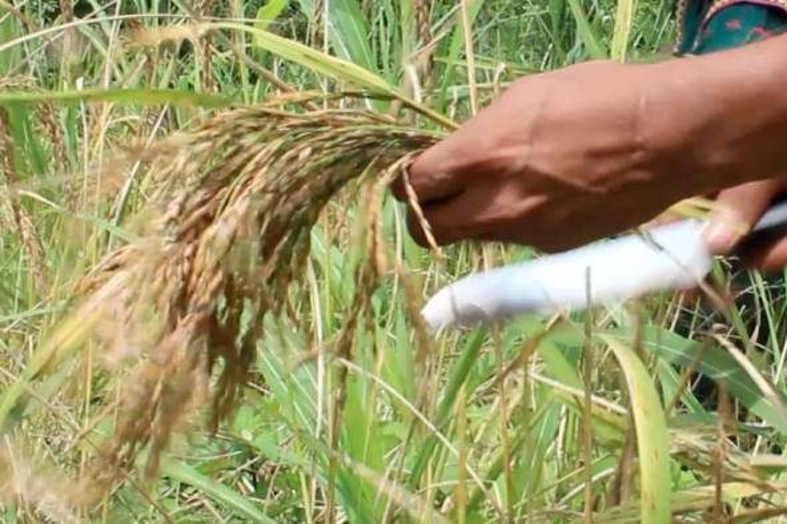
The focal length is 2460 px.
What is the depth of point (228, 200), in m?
0.933
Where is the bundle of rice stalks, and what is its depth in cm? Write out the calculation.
Pixel: (223, 256)
Edge pixels: (95, 482), (326, 109)
Apparent span = √((326 − 95)² + (482 − 109)²) = 439 px
Physical span ≈ 16.7 cm
Depth = focal length × physical span ÷ apparent span = 2460 × 16.7 ÷ 439 = 93.6 cm
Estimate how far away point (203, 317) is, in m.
0.930
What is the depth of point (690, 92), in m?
0.876
